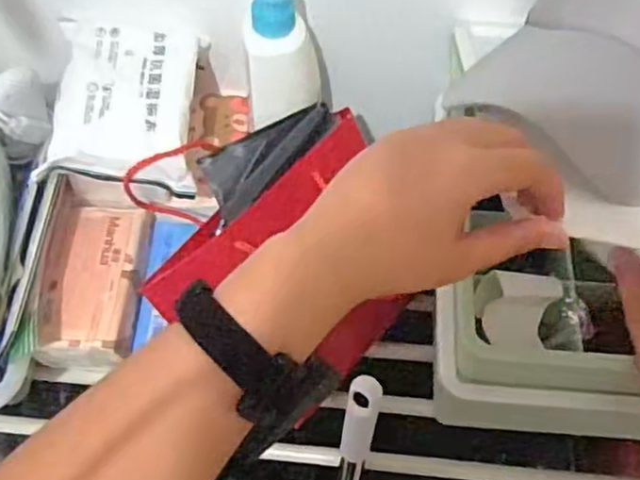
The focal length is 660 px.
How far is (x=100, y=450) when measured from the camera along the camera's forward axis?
0.922ft

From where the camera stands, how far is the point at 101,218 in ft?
1.957

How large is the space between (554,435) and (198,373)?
0.413 metres

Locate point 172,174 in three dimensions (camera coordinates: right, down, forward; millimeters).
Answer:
(-122, -54, 546)

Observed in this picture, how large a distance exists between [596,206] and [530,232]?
2.89 inches

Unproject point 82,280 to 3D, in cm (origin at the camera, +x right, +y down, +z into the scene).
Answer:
(-20.7, 3.5, 56.5)

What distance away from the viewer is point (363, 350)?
60.6 cm

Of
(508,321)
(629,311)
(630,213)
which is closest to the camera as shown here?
(630,213)

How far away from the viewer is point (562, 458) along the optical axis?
1.967 feet

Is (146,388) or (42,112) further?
(42,112)

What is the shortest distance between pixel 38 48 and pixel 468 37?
416mm

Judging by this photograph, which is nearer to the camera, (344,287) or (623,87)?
(344,287)

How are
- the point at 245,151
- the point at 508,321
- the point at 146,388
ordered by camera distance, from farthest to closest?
the point at 245,151 → the point at 508,321 → the point at 146,388

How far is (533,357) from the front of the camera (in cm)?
48.9

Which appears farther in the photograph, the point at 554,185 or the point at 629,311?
the point at 629,311

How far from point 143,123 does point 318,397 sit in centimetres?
28.4

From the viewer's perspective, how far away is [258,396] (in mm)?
567

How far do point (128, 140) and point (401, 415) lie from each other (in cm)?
34.3

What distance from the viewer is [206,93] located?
70.4 cm

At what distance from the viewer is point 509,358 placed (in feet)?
1.617

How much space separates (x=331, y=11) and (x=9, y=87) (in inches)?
11.90

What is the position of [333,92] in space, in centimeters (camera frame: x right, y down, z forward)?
(1.3, -15.0, 69.1)

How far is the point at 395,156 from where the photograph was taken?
323mm
